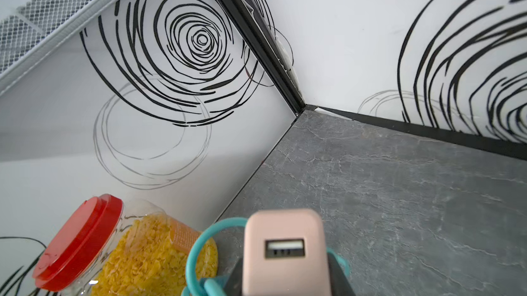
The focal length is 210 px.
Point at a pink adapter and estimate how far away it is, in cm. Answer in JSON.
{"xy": [284, 249], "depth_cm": 6.8}
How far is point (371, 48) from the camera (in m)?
0.33
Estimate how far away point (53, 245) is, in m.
0.27
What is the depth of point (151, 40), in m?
0.38
